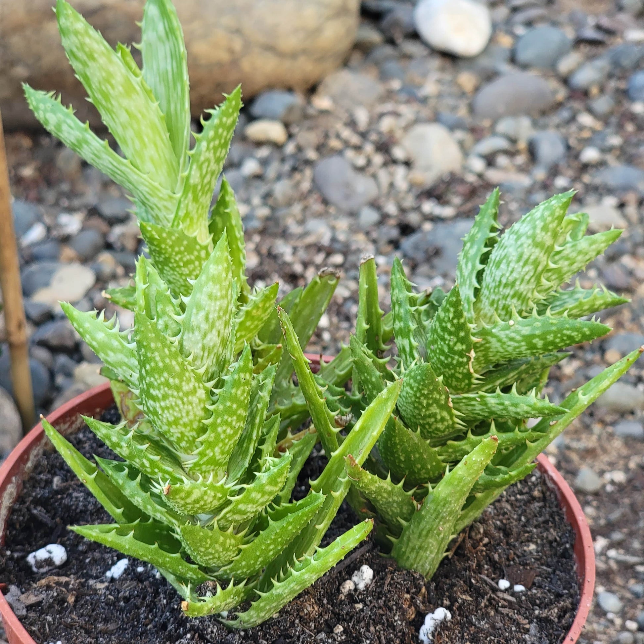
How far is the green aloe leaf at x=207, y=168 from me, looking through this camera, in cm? 21.0
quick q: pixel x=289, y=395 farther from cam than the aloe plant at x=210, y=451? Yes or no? yes
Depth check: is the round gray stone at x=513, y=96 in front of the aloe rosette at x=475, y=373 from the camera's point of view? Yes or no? no
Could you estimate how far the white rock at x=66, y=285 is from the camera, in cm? 39.9
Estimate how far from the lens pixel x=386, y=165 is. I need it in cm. 45.8
